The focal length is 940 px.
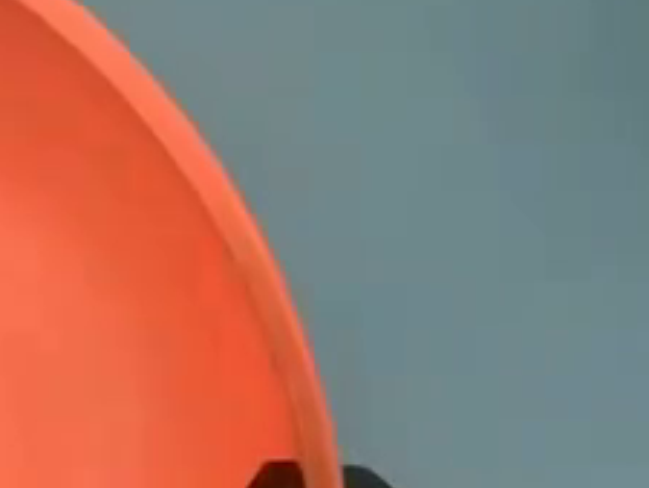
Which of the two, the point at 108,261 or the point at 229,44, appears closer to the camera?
the point at 108,261

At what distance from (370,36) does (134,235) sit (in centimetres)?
12.7

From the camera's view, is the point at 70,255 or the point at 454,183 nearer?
the point at 70,255

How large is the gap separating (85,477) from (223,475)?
0.97 inches

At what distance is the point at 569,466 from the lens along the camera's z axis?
241 millimetres

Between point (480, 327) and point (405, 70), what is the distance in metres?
0.07

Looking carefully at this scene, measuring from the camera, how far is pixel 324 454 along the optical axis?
0.301ft

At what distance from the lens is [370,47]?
23.5cm

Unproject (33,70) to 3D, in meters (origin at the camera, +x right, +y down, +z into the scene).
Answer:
(-0.037, -0.022, 0.115)

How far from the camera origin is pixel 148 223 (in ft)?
0.40

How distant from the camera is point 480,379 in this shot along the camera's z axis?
0.24 meters

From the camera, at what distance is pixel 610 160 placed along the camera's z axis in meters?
0.25

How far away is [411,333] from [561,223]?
0.157 feet

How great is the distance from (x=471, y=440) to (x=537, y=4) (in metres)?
0.11

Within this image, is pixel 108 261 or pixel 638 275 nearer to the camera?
pixel 108 261

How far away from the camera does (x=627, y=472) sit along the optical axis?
9.64 inches

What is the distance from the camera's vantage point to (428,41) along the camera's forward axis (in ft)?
0.78

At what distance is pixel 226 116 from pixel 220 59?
1.4cm

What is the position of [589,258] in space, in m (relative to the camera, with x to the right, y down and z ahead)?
(0.067, 0.004, 0.245)

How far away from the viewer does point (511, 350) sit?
23.9 cm

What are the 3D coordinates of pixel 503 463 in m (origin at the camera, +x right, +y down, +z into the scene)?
(0.045, 0.056, 0.237)
